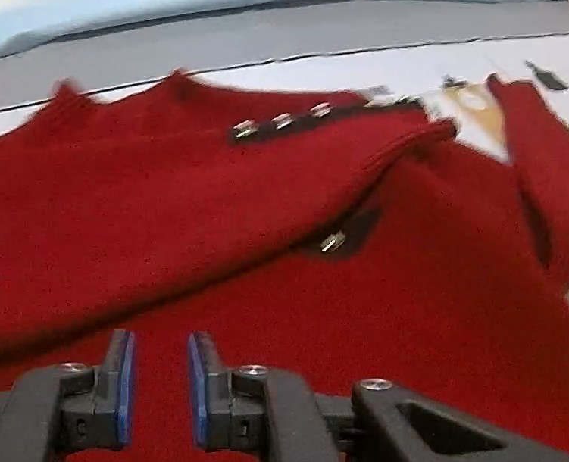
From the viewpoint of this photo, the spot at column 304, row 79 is 0.549 m away.
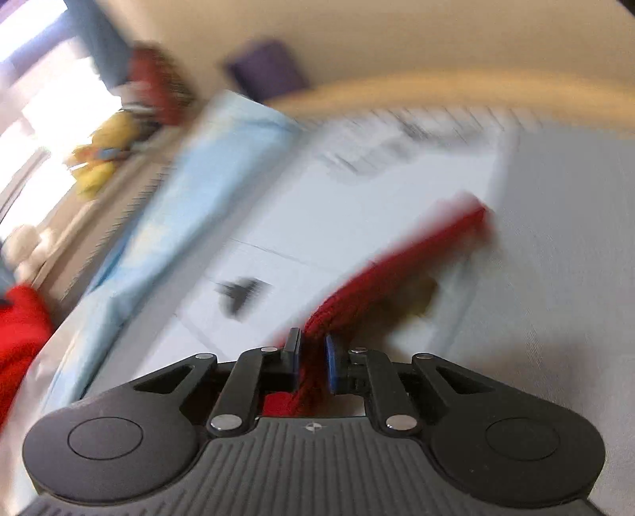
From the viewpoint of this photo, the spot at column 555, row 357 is 0.148 m away.
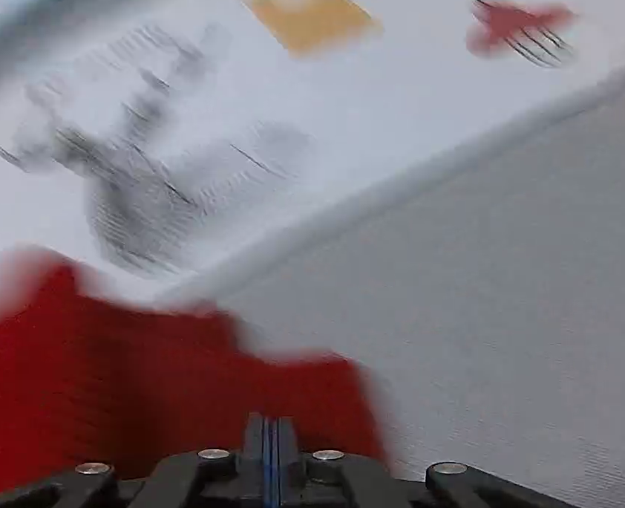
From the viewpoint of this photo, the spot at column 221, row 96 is 0.338 m away.
